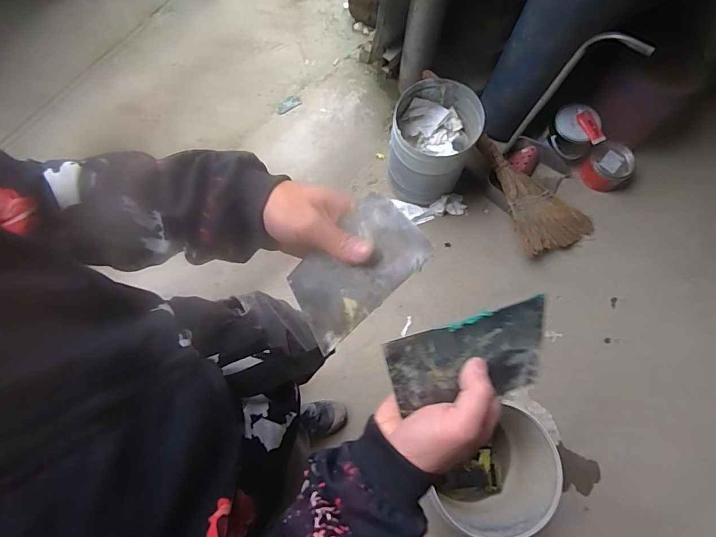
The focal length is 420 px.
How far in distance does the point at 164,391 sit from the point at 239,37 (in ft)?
6.07

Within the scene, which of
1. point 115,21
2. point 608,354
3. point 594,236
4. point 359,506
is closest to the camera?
point 359,506

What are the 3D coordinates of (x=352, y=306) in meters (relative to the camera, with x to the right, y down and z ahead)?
(-0.004, 0.031, 0.340)

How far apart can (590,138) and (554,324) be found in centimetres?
65.1

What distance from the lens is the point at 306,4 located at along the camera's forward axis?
1777 mm

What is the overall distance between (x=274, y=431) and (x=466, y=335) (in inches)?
10.61

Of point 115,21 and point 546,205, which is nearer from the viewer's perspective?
point 546,205

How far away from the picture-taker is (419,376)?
31.0 centimetres

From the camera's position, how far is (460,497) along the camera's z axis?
4.000ft

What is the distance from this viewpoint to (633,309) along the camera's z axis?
1427 millimetres

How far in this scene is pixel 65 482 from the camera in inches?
7.94

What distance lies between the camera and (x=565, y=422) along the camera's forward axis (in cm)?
130.8

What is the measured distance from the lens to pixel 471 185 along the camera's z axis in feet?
4.93

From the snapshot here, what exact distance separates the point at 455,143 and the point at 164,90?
3.867 feet

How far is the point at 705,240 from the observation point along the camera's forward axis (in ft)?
4.90

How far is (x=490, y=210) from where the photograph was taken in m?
1.49

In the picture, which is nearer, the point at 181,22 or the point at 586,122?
the point at 586,122

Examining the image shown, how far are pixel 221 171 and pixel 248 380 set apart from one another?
0.22m

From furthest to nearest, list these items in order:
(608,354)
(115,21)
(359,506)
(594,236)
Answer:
(115,21)
(594,236)
(608,354)
(359,506)

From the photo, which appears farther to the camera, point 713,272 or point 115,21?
point 115,21

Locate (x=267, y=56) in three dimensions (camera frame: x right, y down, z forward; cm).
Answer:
(-37.3, -86.8, 172.2)

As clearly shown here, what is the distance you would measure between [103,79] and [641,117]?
199.0 centimetres

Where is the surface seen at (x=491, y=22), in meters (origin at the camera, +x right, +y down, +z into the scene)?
(0.447, -0.824, 1.410)
